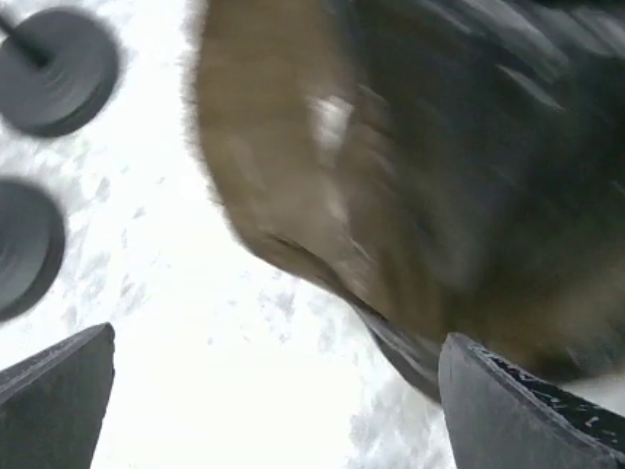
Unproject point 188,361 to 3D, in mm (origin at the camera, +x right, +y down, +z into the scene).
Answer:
(-78, 80, 353)

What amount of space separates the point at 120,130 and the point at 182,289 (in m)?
0.136

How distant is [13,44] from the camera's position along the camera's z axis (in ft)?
1.344

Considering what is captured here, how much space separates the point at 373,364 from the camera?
33.1 cm

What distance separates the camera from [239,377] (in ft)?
1.128

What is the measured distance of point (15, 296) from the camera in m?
0.379

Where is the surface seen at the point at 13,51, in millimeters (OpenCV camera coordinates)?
(-230, -141, 440)

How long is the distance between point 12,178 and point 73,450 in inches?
13.75

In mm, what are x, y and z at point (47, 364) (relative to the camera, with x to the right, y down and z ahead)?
(-52, 25, 108)

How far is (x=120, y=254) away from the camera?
1.274ft

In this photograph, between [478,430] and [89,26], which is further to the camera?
[89,26]

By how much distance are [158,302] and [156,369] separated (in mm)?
44

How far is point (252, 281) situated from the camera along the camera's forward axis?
1.190ft

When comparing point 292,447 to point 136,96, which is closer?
point 292,447

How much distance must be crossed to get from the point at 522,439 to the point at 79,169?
1.292ft

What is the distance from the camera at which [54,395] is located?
0.109 metres

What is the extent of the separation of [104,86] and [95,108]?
0.057ft

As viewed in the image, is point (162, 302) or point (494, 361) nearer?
point (494, 361)

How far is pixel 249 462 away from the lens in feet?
1.069

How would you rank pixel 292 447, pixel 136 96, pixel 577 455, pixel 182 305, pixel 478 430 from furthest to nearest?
1. pixel 136 96
2. pixel 182 305
3. pixel 292 447
4. pixel 478 430
5. pixel 577 455

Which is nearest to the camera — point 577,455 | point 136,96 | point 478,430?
point 577,455

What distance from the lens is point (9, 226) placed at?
0.393 m
